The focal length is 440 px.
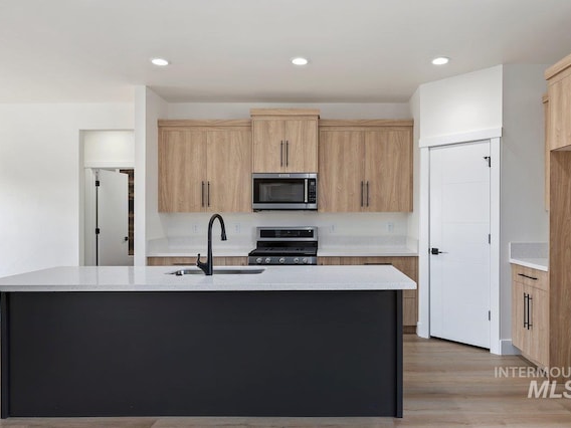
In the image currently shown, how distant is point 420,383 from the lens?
3175 millimetres

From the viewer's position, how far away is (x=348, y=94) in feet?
15.7

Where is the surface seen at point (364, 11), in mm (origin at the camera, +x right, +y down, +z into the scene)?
(514, -1316, 2843)

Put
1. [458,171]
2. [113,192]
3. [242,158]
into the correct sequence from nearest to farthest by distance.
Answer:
[458,171], [242,158], [113,192]

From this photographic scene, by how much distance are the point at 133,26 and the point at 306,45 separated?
127 cm

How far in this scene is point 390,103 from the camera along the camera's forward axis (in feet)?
16.8

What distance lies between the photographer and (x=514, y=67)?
3.80 metres

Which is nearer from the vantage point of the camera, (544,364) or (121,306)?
(121,306)

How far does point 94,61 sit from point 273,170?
197 cm

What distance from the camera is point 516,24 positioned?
9.86 feet

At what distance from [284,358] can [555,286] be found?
2.05m

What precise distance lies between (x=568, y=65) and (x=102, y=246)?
17.7 ft

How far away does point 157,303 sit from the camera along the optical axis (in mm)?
2606

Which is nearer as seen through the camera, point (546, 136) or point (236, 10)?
point (236, 10)

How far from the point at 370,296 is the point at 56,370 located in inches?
74.6

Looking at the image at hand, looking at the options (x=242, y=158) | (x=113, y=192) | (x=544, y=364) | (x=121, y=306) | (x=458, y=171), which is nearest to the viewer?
(x=121, y=306)

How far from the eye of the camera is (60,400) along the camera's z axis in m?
2.63

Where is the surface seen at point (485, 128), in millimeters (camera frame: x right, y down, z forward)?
(1798, -774, 3914)

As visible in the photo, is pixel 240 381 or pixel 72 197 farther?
pixel 72 197

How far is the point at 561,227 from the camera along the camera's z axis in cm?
313

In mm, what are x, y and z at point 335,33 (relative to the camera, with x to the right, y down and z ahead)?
(364, -1316, 3197)

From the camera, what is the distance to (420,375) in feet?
10.9

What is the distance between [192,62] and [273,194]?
1.61 metres
